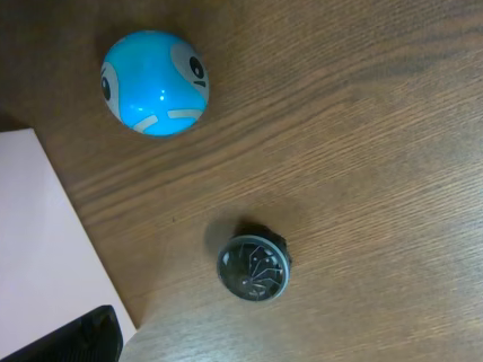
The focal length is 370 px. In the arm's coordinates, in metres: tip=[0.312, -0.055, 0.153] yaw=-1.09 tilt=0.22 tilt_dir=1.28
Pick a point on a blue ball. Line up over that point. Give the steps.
Blue ball: pixel (155, 76)
Going straight down, the gripper lands at: (335, 178)
Gap right in the picture: about -0.095 m
Gap up in the picture: about 0.066 m
Picture right, in the arm's axes = (cos(yaw), sin(yaw)) = (cos(-1.09), sin(-1.09)) = (0.462, -0.887)
Picture up, in the arm's axes = (-sin(yaw), cos(yaw)) = (0.887, 0.462)
Move = gap right * picture right + gap up * picture up = -0.095 * (0.462, -0.887) + 0.066 * (0.887, 0.462) = (0.015, 0.115) m
Target = tip + move = (0.312, -0.055) + (0.015, 0.115) = (0.327, 0.060) m
Length of the move = sqrt(0.015^2 + 0.115^2) = 0.116 m
Already lined up (within 0.02 m)? 0.116 >= 0.02, so no
